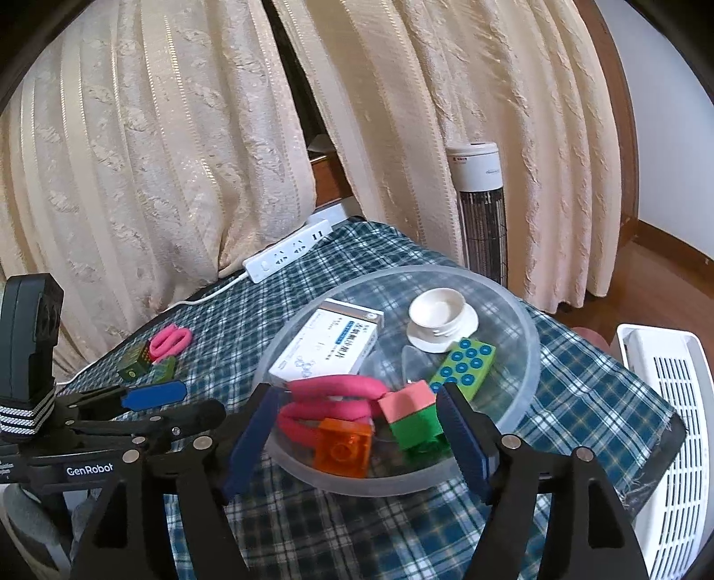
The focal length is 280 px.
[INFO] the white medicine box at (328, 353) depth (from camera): 228 millimetres
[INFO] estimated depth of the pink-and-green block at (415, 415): 148 millimetres
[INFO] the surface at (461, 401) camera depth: 96 millimetres
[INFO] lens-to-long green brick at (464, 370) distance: 181 millimetres
